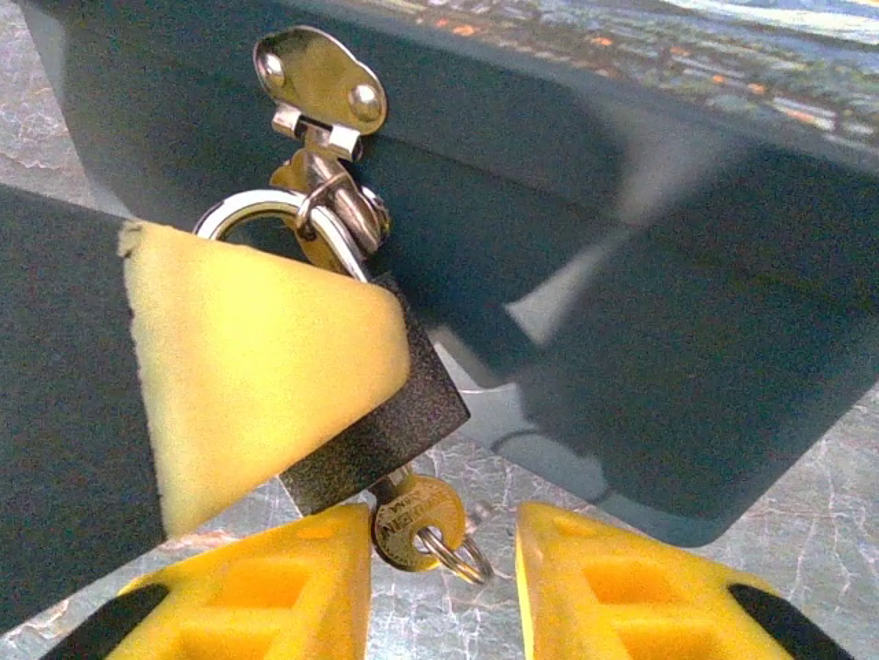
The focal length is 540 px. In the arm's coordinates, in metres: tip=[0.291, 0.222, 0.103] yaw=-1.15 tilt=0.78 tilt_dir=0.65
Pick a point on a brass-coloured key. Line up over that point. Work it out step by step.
Brass-coloured key: at (409, 519)
Where the gripper would land: (452, 526)
Offset right in the picture ≈ -0.006 m
Offset up in the picture ≈ 0.001 m
Picture right, in the arm's axes = (cos(yaw), sin(yaw)) = (cos(-1.15), sin(-1.15)) = (0.408, -0.913)
Picture up, in the arm's axes = (-sin(yaw), cos(yaw)) = (0.913, 0.408)
Move = offset right * picture right + offset up * picture up = -0.006 * (0.408, -0.913) + 0.001 * (0.913, 0.408) = (-0.002, 0.006) m
New position = tip + move = (0.291, 0.222) + (-0.002, 0.006) = (0.289, 0.228) m
Length of the move = sqrt((-0.002)^2 + 0.006^2) = 0.006 m
Lined up before moving (within 0.02 m)? 0.006 < 0.02, so yes
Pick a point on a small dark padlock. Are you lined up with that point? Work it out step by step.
Small dark padlock: at (398, 426)
Where the gripper would land: (452, 526)
Offset right in the picture ≈ -0.006 m
Offset up in the picture ≈ 0.017 m
Picture right, in the arm's axes = (cos(yaw), sin(yaw)) = (cos(-1.15), sin(-1.15)) = (0.408, -0.913)
Picture up, in the arm's axes = (-sin(yaw), cos(yaw)) = (0.913, 0.408)
Move = offset right * picture right + offset up * picture up = -0.006 * (0.408, -0.913) + 0.017 * (0.913, 0.408) = (0.013, 0.012) m
New position = tip + move = (0.291, 0.222) + (0.013, 0.012) = (0.304, 0.234) m
Length of the move = sqrt(0.013^2 + 0.012^2) = 0.018 m
Lined up (within 0.02 m)? 0.018 < 0.02, so yes
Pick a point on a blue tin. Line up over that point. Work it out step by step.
Blue tin: at (620, 275)
Where the gripper would land: (452, 526)
Offset right in the picture ≈ 0.031 m
Offset up in the picture ≈ 0.038 m
Picture right, in the arm's axes = (cos(yaw), sin(yaw)) = (cos(-1.15), sin(-1.15)) = (0.408, -0.913)
Picture up, in the arm's axes = (-sin(yaw), cos(yaw)) = (0.913, 0.408)
Move = offset right * picture right + offset up * picture up = 0.031 * (0.408, -0.913) + 0.038 * (0.913, 0.408) = (0.047, -0.013) m
New position = tip + move = (0.291, 0.222) + (0.047, -0.013) = (0.338, 0.209) m
Length of the move = sqrt(0.047^2 + (-0.013)^2) = 0.049 m
Lined up before moving (within 0.02 m)? 0.049 >= 0.02, so no
